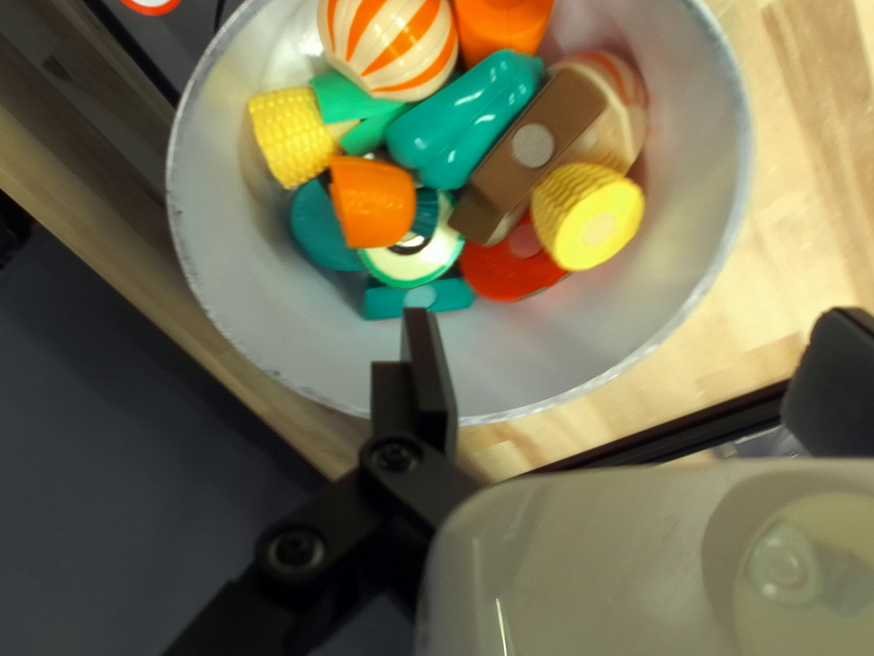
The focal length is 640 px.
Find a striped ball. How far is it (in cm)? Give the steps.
Pixel: (391, 37)
Opposite edges: (325, 51), (457, 51)
Size in the image = 457 − 325 = 132 px
Physical size ≈ 4.6 cm
Distance = focal length × physical size ÷ size in the image = 640 × 4.6 ÷ 132 = 22.3 cm
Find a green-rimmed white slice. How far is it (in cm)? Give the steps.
Pixel: (419, 258)
Opposite edges: (377, 278), (449, 226)
Size in the image = √((449 − 377)² + (278 − 226)²) = 89 px
Physical size ≈ 3.9 cm
Distance = focal length × physical size ÷ size in the image = 640 × 3.9 ÷ 89 = 28.0 cm
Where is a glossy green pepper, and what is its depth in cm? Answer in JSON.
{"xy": [447, 130], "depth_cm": 23.3}
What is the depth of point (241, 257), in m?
0.26
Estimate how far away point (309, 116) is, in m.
0.24
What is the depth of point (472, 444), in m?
0.53
